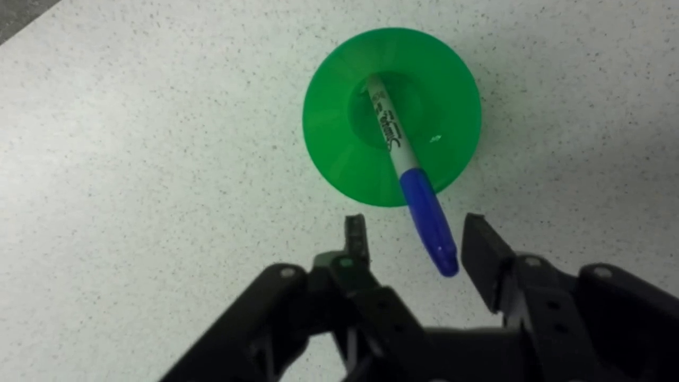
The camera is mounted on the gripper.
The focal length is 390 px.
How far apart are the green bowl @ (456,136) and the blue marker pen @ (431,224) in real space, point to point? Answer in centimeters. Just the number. 5.3
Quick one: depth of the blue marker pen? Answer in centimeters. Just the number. 14.9
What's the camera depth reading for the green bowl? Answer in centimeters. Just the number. 18.0
